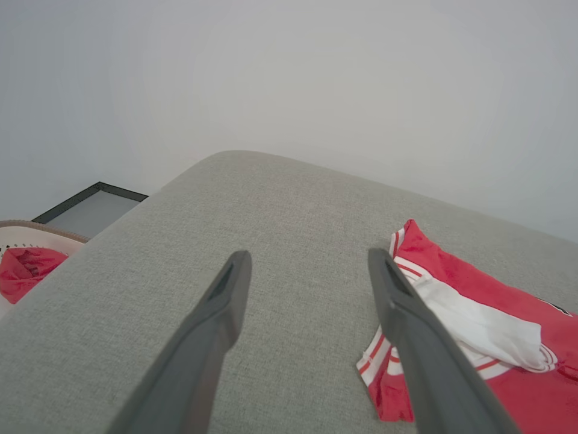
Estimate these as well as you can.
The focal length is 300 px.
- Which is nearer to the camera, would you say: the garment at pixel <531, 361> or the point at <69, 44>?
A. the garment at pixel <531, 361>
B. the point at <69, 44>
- A
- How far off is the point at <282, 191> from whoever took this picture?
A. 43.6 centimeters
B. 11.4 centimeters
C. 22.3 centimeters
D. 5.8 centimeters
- A
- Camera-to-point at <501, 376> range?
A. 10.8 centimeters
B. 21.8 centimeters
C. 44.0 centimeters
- B
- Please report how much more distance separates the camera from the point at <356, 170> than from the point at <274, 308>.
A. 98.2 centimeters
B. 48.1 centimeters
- B
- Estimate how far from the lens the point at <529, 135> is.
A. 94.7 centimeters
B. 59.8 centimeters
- B
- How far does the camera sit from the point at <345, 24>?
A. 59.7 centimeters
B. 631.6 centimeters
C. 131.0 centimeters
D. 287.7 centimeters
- A
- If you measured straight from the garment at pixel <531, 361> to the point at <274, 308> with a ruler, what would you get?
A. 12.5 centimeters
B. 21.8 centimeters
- B
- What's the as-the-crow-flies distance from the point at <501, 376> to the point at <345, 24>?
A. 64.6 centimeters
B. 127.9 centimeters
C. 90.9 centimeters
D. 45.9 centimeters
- A
